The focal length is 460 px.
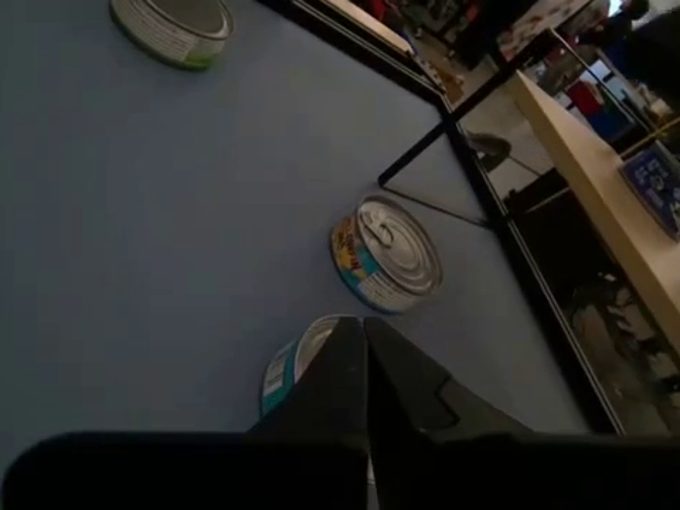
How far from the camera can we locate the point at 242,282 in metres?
0.261

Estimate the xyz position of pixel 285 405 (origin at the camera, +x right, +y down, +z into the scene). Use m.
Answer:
(-0.008, 0.021, 0.064)

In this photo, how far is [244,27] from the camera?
43.3cm

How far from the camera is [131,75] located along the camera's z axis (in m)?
0.294

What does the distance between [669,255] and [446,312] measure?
0.526ft

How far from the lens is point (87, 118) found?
251 millimetres

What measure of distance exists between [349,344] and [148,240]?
0.181 m

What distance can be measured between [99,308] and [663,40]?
34.0cm

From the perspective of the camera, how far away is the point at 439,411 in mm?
63

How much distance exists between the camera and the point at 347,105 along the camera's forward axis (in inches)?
19.07

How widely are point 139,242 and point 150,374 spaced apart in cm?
7.0

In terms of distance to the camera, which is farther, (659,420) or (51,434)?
(659,420)

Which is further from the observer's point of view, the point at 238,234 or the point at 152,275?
the point at 238,234

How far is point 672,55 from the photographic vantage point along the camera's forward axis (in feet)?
0.888

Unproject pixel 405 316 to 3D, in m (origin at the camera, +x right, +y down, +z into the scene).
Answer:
(0.048, 0.046, 0.347)

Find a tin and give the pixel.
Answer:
(286,371)

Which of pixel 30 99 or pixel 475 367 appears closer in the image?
pixel 30 99

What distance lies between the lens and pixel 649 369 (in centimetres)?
260.5
